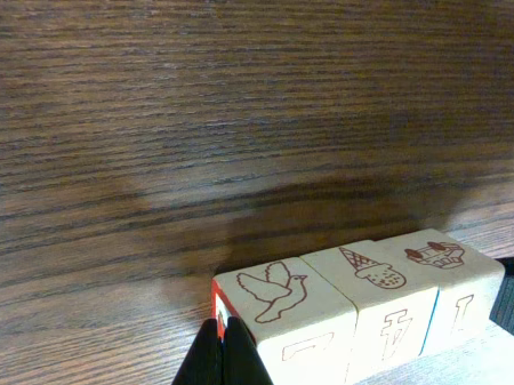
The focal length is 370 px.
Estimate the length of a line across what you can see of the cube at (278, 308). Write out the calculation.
Real size ≈ 4.3 cm
Opposite edges: (241, 269), (343, 378)
Apparent size = √((343 - 241)² + (378 - 269)²) = 149 px
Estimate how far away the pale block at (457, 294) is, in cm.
12.7
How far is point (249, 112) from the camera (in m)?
0.098
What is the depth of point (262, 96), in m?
0.098
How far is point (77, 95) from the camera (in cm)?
8.1
